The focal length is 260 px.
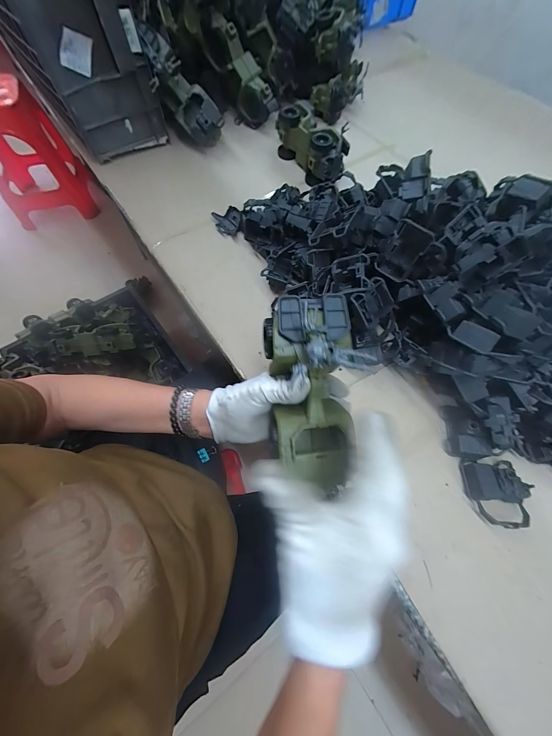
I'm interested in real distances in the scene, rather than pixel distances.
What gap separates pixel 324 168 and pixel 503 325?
1.556 feet

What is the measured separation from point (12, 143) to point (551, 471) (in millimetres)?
2283

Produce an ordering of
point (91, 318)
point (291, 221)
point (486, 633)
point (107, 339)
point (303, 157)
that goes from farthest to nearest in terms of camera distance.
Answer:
point (91, 318)
point (107, 339)
point (303, 157)
point (291, 221)
point (486, 633)

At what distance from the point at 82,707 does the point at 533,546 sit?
1.473 ft

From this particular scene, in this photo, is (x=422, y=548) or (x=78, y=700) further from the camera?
(x=422, y=548)

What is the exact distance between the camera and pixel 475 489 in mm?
317

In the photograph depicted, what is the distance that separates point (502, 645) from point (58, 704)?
39.6cm

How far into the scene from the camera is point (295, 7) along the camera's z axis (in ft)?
1.904

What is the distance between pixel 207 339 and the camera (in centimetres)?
117.9

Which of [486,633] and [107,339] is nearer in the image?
[486,633]

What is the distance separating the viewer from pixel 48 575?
0.600 ft

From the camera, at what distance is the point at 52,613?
0.566 ft

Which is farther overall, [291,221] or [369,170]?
[369,170]

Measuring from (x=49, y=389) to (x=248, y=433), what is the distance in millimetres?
236

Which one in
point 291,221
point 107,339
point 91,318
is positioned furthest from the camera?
point 91,318

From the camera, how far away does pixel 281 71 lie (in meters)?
0.622

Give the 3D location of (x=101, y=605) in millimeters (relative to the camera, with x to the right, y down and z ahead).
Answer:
(-126, 171, 189)

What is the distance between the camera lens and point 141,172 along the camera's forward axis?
58.6 centimetres

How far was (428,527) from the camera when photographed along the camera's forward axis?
0.316 meters

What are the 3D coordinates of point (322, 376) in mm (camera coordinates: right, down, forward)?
(44, 8, 248)

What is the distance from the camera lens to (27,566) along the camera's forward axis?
0.583 feet

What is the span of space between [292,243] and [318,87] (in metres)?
0.517

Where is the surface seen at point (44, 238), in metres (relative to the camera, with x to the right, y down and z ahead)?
(-1.196, -0.667, 1.352)
